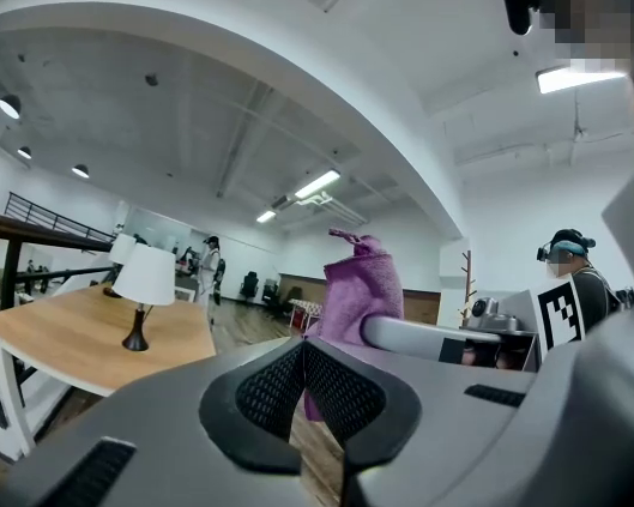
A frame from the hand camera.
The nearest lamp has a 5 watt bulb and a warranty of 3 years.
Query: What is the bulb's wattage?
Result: 5 watts
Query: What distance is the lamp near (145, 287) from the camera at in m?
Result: 0.42 meters.
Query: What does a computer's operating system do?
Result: It manages the computer's hardware and lets other programs run.
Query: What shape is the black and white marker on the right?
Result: Square
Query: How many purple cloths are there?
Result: One
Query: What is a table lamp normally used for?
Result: Lighting a room or desk
